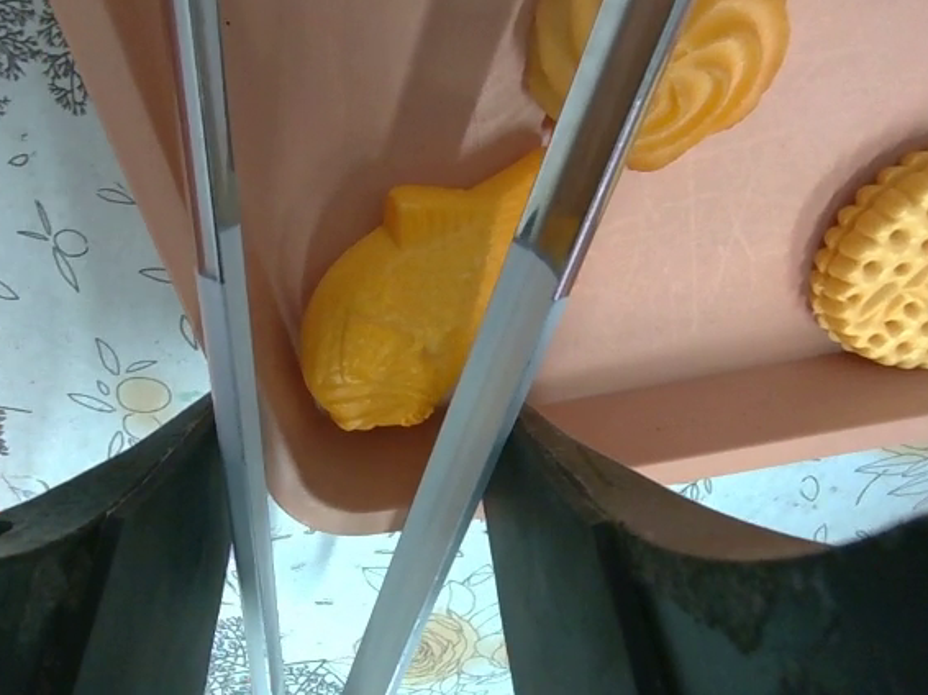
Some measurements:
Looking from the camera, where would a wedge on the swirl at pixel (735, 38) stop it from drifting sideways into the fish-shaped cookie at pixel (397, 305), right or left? left
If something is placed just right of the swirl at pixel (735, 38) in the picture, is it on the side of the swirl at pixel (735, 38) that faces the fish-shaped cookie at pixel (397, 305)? no
